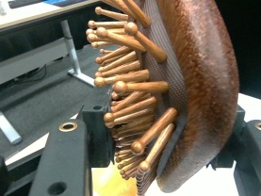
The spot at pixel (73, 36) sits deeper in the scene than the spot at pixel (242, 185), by 215 cm.
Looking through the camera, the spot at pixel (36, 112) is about 160 cm away.
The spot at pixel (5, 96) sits 180 cm from the camera.
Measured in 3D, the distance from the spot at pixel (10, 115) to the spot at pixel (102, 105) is 177 cm.
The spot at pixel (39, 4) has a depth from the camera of 127 cm.
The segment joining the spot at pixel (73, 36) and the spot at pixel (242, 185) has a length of 235 cm.
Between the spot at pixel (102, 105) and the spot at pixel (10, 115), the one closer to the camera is the spot at pixel (102, 105).
